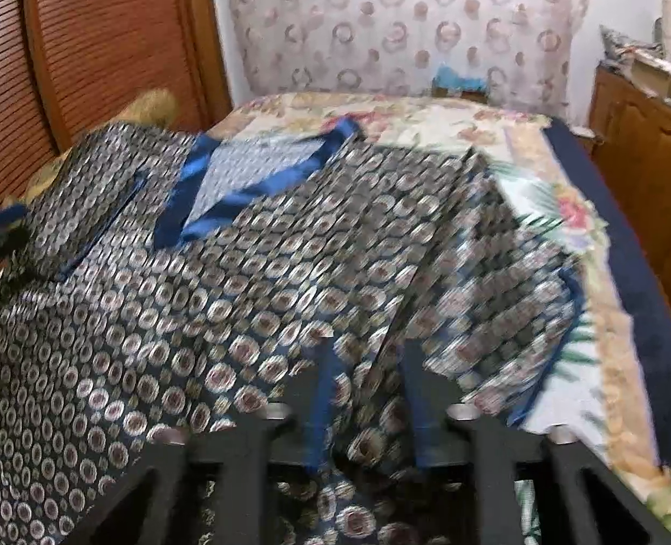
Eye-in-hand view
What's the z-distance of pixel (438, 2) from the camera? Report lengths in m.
about 1.391 meters
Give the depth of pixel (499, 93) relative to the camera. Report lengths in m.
about 1.639 meters
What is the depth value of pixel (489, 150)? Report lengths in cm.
about 95.8 centimeters
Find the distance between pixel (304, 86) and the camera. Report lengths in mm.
about 2024 millimeters
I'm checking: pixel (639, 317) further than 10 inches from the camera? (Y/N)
Y
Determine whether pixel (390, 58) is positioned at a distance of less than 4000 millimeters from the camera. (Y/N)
Y
